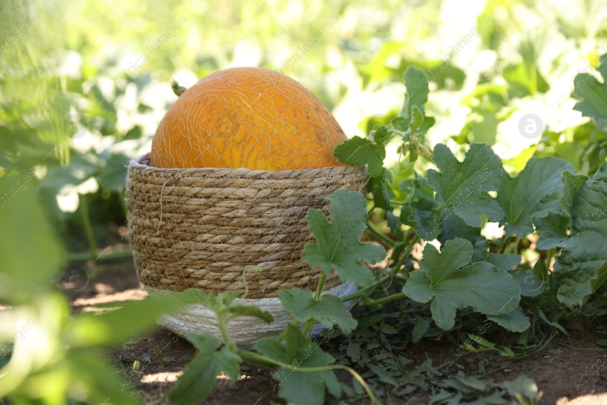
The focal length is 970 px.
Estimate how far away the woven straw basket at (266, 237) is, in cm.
91.9
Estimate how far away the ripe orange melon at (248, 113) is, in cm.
94.2
